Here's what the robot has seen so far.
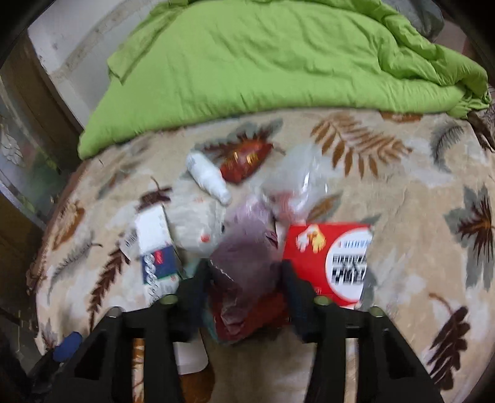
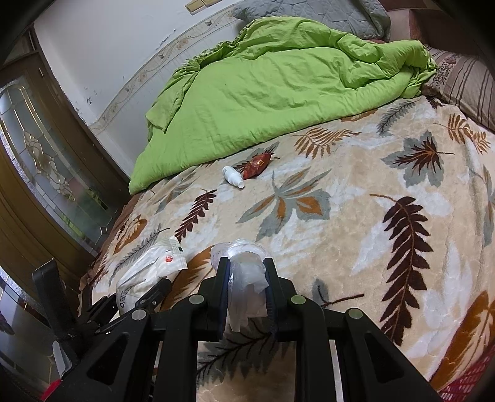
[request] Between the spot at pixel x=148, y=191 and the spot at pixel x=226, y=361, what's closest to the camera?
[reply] The spot at pixel x=226, y=361.
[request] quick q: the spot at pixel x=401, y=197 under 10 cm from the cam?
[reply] No.
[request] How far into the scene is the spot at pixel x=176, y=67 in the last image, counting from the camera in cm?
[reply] 71.8 cm.
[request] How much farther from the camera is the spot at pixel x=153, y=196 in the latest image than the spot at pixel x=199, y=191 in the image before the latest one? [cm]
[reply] 38.1 cm.
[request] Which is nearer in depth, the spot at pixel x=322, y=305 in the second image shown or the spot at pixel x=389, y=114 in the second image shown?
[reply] The spot at pixel x=322, y=305 in the second image shown.
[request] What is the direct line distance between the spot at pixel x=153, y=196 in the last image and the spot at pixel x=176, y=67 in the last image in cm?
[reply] 70.7 cm.
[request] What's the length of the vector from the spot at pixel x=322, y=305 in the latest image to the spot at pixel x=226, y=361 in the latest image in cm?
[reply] 11.4 cm.
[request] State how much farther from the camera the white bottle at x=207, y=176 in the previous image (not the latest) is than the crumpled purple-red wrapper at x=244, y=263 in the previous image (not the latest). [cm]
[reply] 10.5 cm.
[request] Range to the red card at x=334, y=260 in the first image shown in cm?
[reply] 11.8 cm.
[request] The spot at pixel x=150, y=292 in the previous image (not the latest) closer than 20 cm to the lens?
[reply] Yes.
